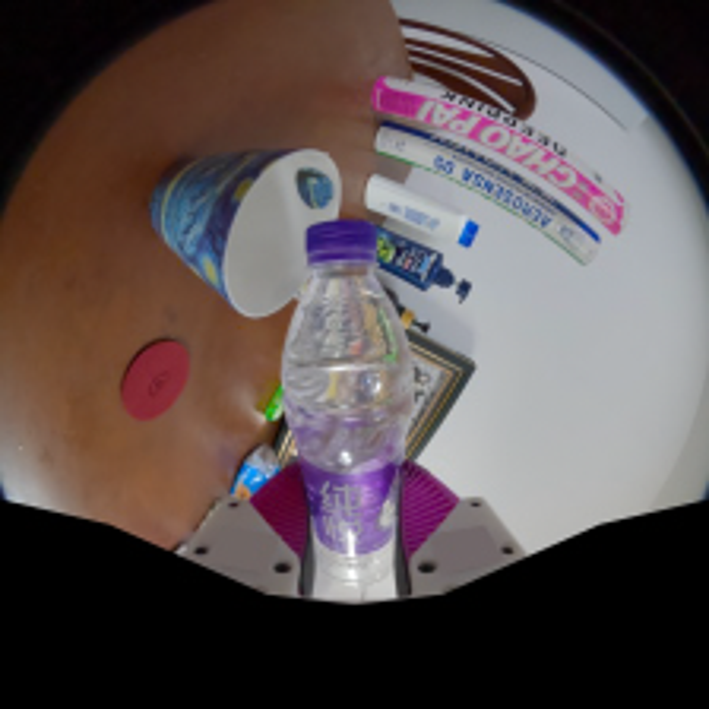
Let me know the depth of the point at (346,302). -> Maybe 3.9 inches.
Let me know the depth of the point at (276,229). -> Maybe 5.5 inches.
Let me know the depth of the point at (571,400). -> Maybe 23.1 inches.
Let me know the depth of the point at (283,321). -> Maybe 16.7 inches.
